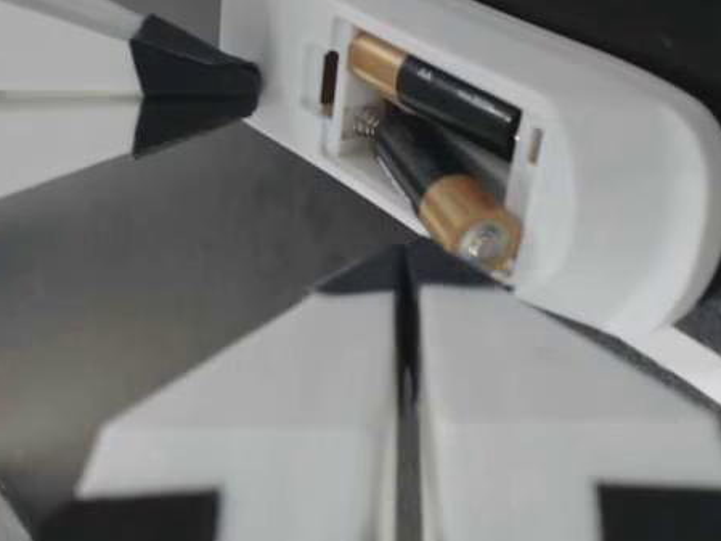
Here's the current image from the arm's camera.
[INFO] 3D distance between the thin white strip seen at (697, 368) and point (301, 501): 14.5 cm.
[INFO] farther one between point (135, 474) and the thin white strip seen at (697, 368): The thin white strip seen at (697, 368).
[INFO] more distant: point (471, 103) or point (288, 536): Point (471, 103).
